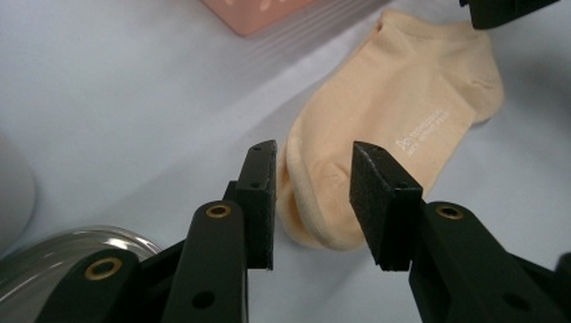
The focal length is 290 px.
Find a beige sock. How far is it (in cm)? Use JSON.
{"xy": [412, 89], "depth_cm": 17.6}
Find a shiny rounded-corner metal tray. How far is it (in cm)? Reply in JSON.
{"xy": [34, 268], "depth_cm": 10.2}
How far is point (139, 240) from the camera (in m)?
0.12
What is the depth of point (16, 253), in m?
0.10
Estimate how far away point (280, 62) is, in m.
0.17
